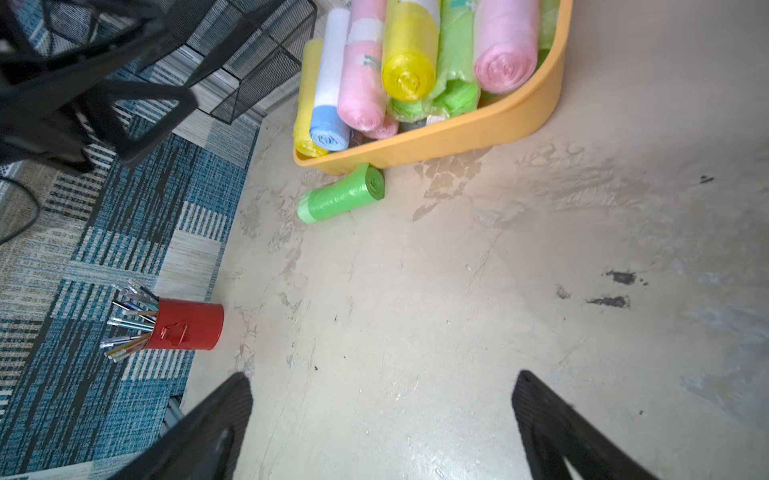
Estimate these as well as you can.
- Which way should the pink roll at column 506, row 19 slide to get closer to the centre of the photo, right or left?
= left
- Suppose another picture is butted against this photo's right edge. Is the pink roll at column 506, row 19 nearer that shared border than the opposite edge?
= yes
- A robot must accept the correct claim about distance to the camera. Which does it accept: the pink roll at column 506, row 19 is nearer or the green roll at column 359, row 189 is nearer?
= the pink roll is nearer
- Suppose the image is mirrored top-to-bottom; is the yellow roll at column 409, row 57 then positioned higher in it than the green roll at column 359, row 189?
= no
